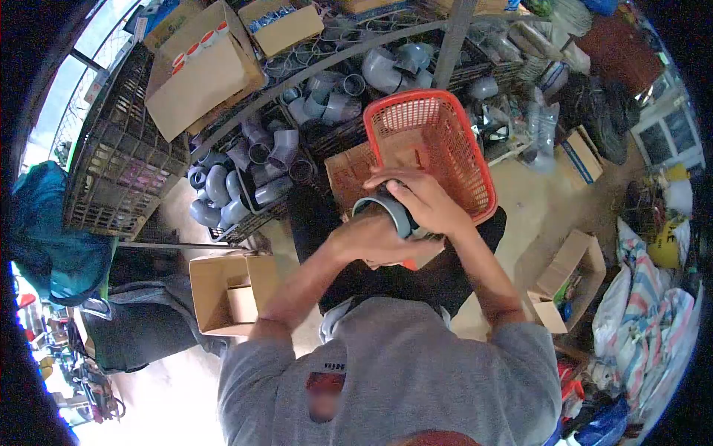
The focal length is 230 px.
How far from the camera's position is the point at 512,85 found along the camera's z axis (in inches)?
35.12

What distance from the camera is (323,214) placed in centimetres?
93.9

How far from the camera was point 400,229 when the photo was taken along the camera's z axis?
0.337 metres

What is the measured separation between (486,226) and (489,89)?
0.816 meters

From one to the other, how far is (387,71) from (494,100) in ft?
1.975

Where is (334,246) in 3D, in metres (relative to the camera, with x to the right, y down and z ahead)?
(-0.043, 0.031, 0.347)

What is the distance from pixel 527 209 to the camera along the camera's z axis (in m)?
1.015

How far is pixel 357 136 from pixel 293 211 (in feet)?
1.319

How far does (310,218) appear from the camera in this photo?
3.088 feet

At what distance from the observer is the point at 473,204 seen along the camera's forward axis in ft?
2.309

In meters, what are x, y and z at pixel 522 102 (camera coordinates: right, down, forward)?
(0.892, -0.695, 0.911)

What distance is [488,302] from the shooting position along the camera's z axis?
0.369m

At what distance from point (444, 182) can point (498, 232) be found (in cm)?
29.8

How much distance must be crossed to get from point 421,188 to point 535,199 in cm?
109.4

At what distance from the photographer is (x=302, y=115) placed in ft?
2.802

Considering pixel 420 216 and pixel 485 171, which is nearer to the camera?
pixel 420 216

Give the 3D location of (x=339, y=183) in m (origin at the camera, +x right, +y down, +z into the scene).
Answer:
(-0.091, -0.167, 0.868)

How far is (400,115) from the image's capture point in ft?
2.454

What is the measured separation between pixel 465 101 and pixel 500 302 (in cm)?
95.7
